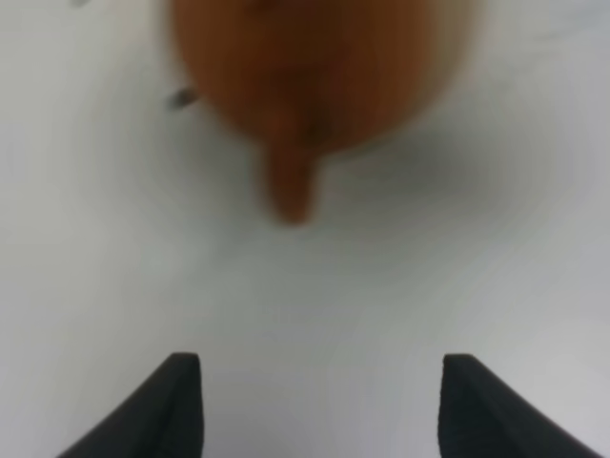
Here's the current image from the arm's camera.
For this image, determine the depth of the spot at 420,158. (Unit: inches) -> 9.3 inches
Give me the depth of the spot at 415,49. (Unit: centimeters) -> 22.9 centimeters
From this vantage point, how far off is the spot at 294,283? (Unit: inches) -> 9.8 inches
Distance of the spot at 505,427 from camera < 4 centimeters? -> no
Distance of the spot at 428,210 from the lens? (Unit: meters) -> 0.237 meters
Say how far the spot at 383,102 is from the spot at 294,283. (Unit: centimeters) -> 8.4 centimeters
